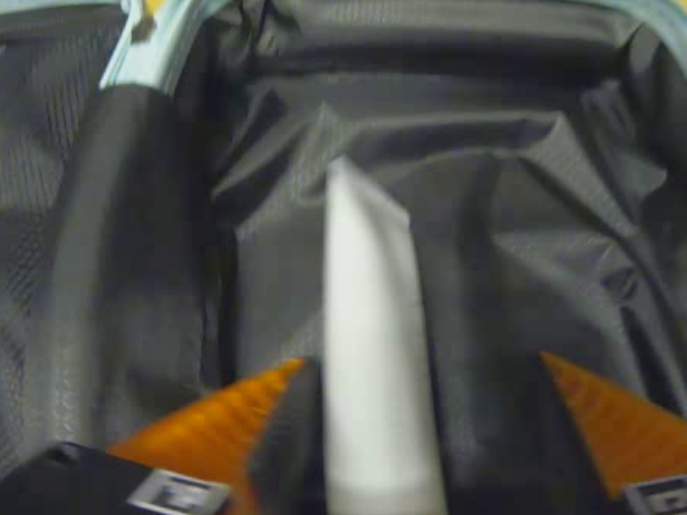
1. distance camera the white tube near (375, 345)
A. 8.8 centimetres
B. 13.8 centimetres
B.
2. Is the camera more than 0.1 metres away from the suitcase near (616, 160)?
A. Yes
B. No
A.
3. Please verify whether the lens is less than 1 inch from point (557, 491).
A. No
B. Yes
A.
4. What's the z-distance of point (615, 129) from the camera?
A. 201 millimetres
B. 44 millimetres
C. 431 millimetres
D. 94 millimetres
A.
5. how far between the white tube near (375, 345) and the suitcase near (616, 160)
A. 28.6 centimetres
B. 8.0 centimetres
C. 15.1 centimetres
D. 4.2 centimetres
C.
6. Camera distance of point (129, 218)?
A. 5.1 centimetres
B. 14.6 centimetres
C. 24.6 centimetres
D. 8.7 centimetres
B.
